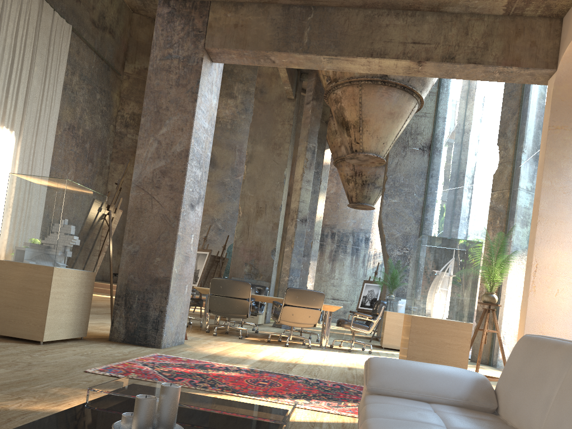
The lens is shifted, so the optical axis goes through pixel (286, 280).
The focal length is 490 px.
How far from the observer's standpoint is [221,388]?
3.59m

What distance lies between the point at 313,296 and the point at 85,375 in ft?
13.9

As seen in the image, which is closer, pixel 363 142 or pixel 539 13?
pixel 539 13

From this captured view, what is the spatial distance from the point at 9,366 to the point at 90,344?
147 centimetres

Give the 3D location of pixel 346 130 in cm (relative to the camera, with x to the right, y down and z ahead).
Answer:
(119, -293, 961)

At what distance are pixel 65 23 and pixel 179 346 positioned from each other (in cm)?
1505

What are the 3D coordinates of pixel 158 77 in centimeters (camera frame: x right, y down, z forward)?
(-142, -225, 544)

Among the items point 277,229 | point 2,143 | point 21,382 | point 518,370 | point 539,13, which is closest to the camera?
point 518,370

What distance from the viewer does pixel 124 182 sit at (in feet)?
67.0

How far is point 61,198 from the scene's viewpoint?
147 ft

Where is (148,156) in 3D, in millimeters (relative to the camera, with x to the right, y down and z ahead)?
(-1519, -1376, 5414)

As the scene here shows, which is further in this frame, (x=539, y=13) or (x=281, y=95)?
(x=281, y=95)

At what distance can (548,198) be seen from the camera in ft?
16.0

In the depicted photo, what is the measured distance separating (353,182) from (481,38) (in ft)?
29.9

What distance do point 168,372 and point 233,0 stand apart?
159 inches

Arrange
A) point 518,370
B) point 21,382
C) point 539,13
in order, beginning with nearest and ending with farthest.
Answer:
point 518,370 → point 21,382 → point 539,13

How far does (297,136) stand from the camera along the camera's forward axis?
20.0 m

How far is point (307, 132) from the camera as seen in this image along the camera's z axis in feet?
37.3

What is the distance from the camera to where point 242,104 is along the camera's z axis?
772 inches

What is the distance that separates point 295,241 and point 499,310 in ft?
45.8

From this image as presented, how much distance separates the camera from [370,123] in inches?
366

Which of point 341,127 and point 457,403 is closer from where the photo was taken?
point 457,403

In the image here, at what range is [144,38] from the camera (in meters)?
20.6
